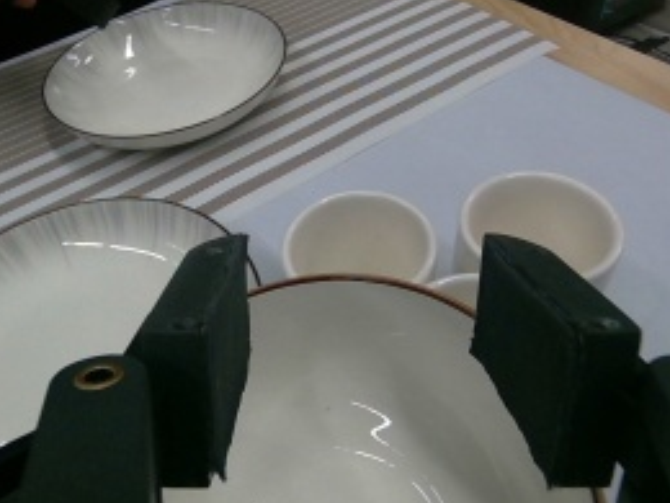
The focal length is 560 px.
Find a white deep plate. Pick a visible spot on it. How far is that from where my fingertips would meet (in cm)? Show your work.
Where the fingertips would meet: pixel (361, 277), depth ≈ 11.2 cm
White deep plate: pixel (166, 73), depth ≈ 45.5 cm
Forward = object depth − fingertip depth = 45.5 − 11.2 = 34.3 cm
Right of the fingertips ≈ -13.2 cm
Down from the fingertips ≈ -14.6 cm
Distance = √(forward² + right² + down²) = √(34.3² + (-13.2)² + (-14.6)²) = 39.5 cm
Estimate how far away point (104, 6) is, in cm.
39.4
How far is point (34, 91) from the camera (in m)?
0.463
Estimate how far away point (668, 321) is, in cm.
26.7
